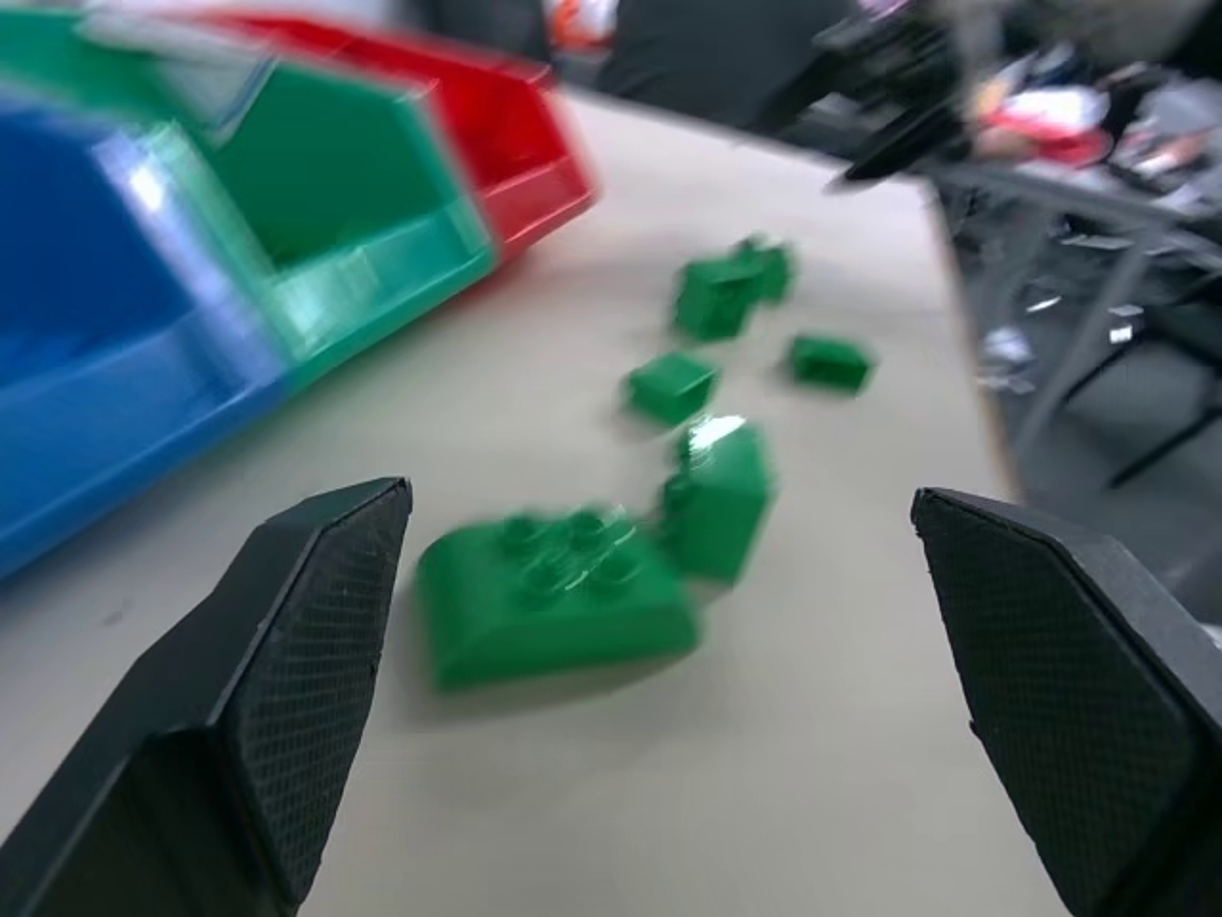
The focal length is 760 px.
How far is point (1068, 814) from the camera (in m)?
0.070
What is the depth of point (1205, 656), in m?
0.061
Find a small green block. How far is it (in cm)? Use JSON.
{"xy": [669, 390], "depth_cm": 25.8}
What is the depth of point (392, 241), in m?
0.240
